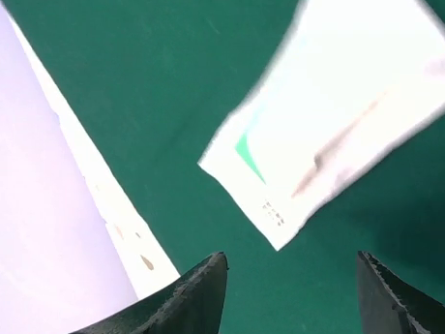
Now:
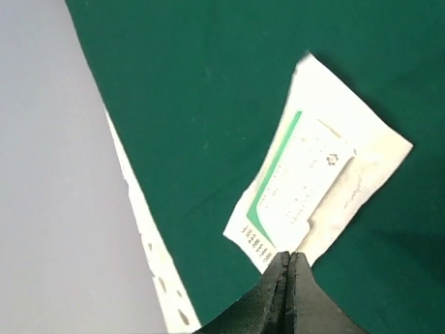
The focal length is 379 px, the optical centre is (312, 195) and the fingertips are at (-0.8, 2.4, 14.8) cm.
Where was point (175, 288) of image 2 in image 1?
[134, 231]
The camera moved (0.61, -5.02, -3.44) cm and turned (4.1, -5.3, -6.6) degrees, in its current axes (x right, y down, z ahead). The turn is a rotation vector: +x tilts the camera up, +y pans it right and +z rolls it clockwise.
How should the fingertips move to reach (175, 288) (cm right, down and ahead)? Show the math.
In image 1: (134, 231)
Lens distortion: small
Corrected for the turn = (134, 231) rotated by (-4.1, 5.3, 6.6) degrees = (170, 238)
Parallax in y = 238 - 288 = -50 px
Pixels from centre = 238 - 195 = 43 px
Depth = (focal length * move down - pixels from centre * move ahead) / parallax = (379 * (-5.02) - 43 * (-3.44)) / (-50) = (-1902.58 - (-147.92)) / (-50) = -1754.66 / (-50) = 35.1 cm
Right of the camera = (x - centre x) * depth / focal length = (175 - 312) * 35.1 / 379 = -12.7 cm
Down from the camera = (y - centre y) * depth / focal length = (288 - 195) * 35.1 / 379 = 8.6 cm
From the fingertips = (right, down, depth) - fingertips = (-12.7, 8.6, 35.1) - (-0.8, 2.4, 14.8) = (-11.9, 6.2, 20.3) cm
Between the fingers? no
